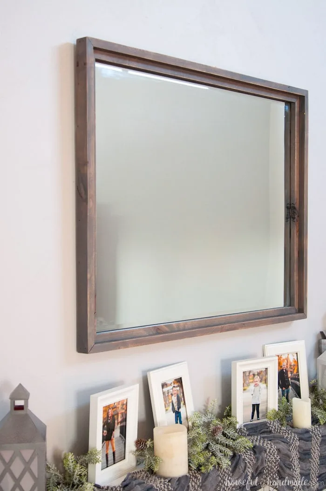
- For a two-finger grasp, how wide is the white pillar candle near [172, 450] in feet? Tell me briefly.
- Looks like 0.3 ft.
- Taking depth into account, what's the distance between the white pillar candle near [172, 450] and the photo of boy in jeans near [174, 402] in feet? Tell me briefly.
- Approximately 0.5 ft.
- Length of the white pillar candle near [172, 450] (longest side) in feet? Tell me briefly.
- Around 0.4 ft, longest side.
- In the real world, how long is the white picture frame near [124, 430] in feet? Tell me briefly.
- About 0.8 ft, I think.
